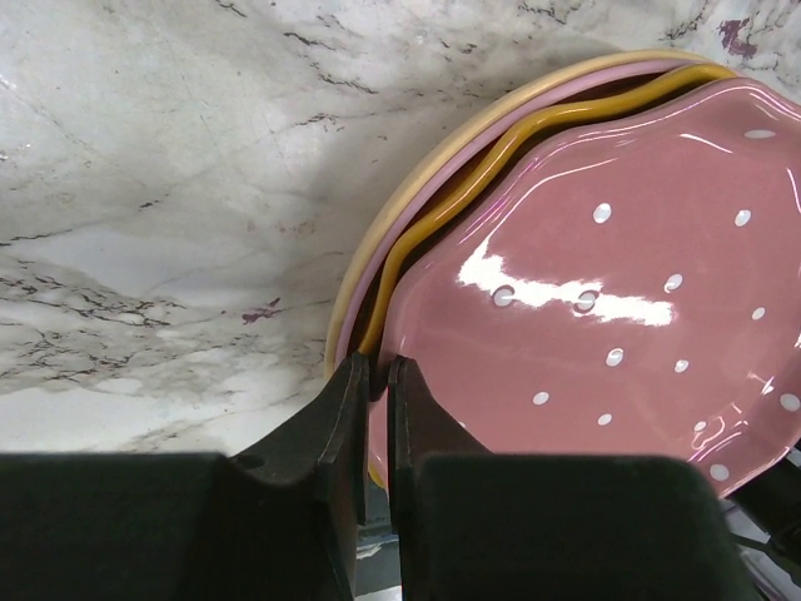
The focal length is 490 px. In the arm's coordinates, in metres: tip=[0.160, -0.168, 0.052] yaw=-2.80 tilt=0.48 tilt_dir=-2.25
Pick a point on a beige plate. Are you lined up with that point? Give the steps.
Beige plate: at (448, 147)
Spot straight below the gripper: (339, 295)
Offset right in the picture ≈ 0.026 m
Offset up in the picture ≈ 0.060 m
Picture right, in the arm's axes = (cos(yaw), sin(yaw)) = (cos(-2.80), sin(-2.80)) = (-0.942, -0.335)
Picture up, in the arm's axes = (-sin(yaw), cos(yaw)) = (0.335, -0.942)
Move = offset right × picture right + offset up × picture up = 0.026 × (-0.942, -0.335) + 0.060 × (0.335, -0.942) = (-0.004, -0.065) m
New position = tip + move = (0.160, -0.168) + (-0.004, -0.065) = (0.156, -0.233) m
Length of the move = √((-0.004)² + (-0.065)²) = 0.065 m
Lined up (within 0.02 m)? 0.065 ≥ 0.02, so no
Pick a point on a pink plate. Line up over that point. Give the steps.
Pink plate: at (610, 307)
Spot straight below the gripper: (339, 295)
Offset right in the picture ≈ 0.083 m
Offset up in the picture ≈ 0.002 m
Picture right, in the arm's axes = (cos(yaw), sin(yaw)) = (cos(-2.80), sin(-2.80)) = (-0.942, -0.335)
Picture up, in the arm's axes = (-sin(yaw), cos(yaw)) = (0.335, -0.942)
Move = offset right × picture right + offset up × picture up = 0.083 × (-0.942, -0.335) + 0.002 × (0.335, -0.942) = (-0.078, -0.030) m
New position = tip + move = (0.160, -0.168) + (-0.078, -0.030) = (0.082, -0.198) m
Length of the move = √((-0.078)² + (-0.030)²) = 0.084 m
Lined up already (within 0.02 m)? 0.084 ≥ 0.02, so no
